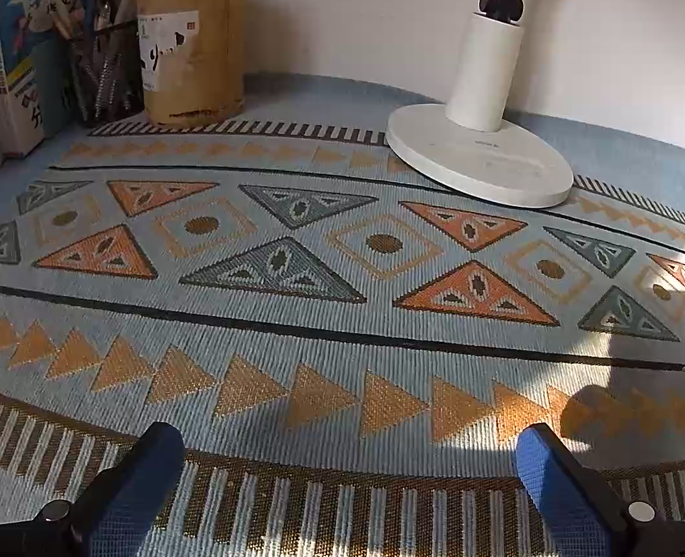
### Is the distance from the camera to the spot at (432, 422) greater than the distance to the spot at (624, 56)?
No

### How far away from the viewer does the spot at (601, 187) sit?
Approximately 307 mm

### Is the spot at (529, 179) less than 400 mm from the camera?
Yes

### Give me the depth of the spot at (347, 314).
Approximately 170 mm

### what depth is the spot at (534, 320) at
Approximately 178 mm

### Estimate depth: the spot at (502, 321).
Approximately 175 mm

